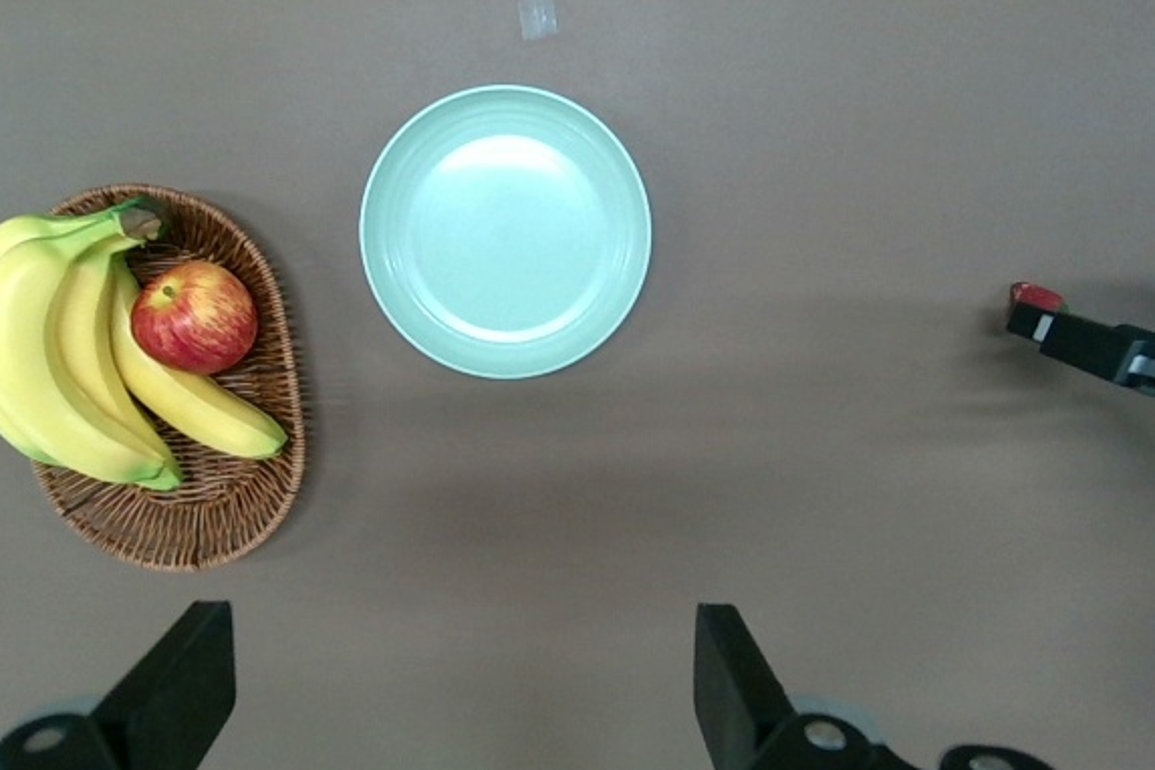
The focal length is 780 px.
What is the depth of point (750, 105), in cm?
53.3
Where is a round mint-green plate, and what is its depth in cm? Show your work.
Pixel: (502, 226)
Edge pixels: (504, 85), (504, 377)
Size in pixels = 377 − 85 = 292 px
True size ≈ 19.9 cm
Distance from the camera = focal length × true size / size in pixels = 780 × 19.9 / 292 = 53.2 cm
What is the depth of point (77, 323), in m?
0.494
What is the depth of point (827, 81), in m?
0.528
